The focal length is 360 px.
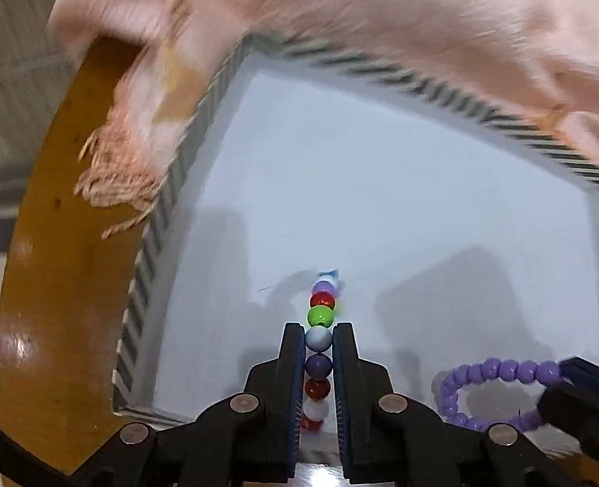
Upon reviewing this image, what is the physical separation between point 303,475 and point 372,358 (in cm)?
7.1

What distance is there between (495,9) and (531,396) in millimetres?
263

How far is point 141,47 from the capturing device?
244 millimetres

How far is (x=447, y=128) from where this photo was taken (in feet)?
0.79

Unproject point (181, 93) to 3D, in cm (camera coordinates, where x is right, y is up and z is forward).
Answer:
(-6.4, 8.0, 17.3)

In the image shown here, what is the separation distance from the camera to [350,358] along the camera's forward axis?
9.7 centimetres

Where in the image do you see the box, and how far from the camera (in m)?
(181, 177), 0.169 m

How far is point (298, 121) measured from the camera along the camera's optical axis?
0.22m

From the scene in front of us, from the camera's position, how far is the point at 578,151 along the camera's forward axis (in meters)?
0.22

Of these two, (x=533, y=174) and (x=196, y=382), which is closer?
(x=196, y=382)

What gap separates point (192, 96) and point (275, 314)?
0.12m

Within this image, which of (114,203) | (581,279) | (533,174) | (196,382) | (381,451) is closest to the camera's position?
(381,451)

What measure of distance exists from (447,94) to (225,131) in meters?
0.15

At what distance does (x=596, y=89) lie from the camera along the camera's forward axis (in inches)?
9.07

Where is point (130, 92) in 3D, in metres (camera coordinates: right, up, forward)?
(-0.119, 0.104, 0.213)

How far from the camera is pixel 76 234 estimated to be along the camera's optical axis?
18.2 centimetres

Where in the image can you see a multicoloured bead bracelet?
(321, 317)

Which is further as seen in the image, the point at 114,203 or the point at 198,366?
the point at 114,203

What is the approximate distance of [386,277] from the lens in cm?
19.4
